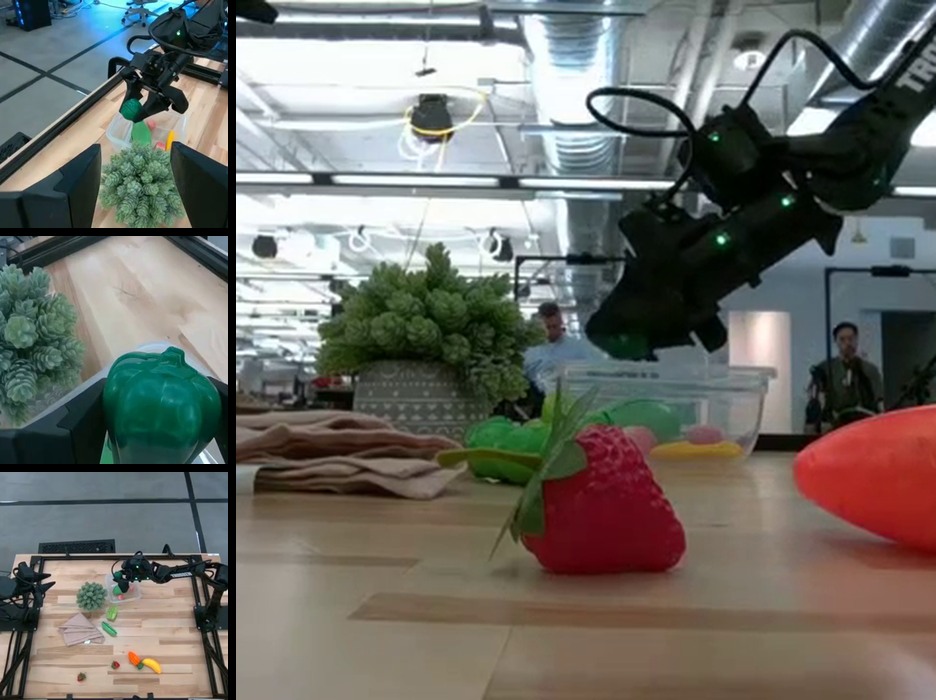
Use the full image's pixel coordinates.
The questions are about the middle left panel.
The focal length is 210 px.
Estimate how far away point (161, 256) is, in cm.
36.0
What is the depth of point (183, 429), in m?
0.067
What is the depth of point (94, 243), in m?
0.450
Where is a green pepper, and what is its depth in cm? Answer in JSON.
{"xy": [159, 401], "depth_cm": 6.9}
